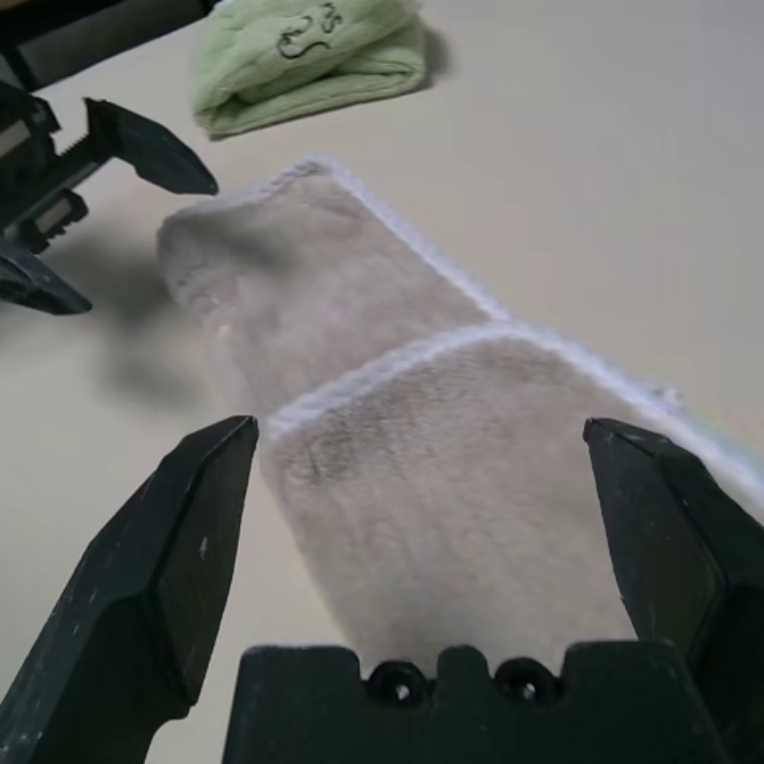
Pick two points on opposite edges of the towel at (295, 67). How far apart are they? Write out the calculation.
Real size ≈ 16.7 cm
Edges: (196, 67), (425, 67)
Size in pixels = 425 − 196 = 229 px
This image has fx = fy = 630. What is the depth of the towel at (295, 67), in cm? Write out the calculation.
Distance = focal length × real size ÷ size in pixels = 630 × 16.7 ÷ 229 = 45.9 cm
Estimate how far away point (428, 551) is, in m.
0.210
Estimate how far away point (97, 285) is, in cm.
36.2
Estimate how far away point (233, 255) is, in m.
0.348
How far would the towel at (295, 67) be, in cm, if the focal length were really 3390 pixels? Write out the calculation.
Distance = focal length × real size ÷ size in pixels = 3390 × 16.7 ÷ 229 = 247.2 cm
